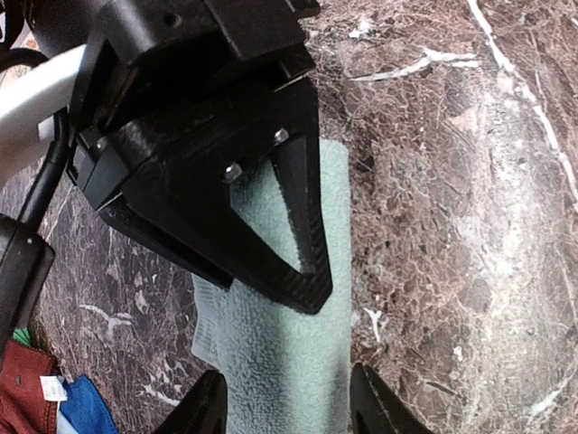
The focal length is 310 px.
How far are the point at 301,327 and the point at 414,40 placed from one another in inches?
6.12

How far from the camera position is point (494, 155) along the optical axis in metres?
0.123

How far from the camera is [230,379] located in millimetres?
112

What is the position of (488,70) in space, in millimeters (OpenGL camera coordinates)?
(108, 77, -125)

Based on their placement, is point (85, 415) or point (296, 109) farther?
point (85, 415)

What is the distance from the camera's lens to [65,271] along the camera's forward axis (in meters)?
0.230

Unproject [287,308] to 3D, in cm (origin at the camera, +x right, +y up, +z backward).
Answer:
(0.2, -3.2, -10.7)

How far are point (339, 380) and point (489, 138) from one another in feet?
0.425

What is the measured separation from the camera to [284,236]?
106 mm

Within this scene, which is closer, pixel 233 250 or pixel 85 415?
pixel 233 250

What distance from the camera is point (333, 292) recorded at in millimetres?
114

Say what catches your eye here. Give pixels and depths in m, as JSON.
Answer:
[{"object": "pale mint-green towel", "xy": [275, 361], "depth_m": 0.104}]

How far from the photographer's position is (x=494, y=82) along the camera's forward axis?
0.124m

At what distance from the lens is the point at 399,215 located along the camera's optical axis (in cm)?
13.9

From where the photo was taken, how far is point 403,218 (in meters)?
0.138

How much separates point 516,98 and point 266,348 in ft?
0.547

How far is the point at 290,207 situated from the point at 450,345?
10.3cm

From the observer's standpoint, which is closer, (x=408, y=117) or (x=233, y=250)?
(x=233, y=250)
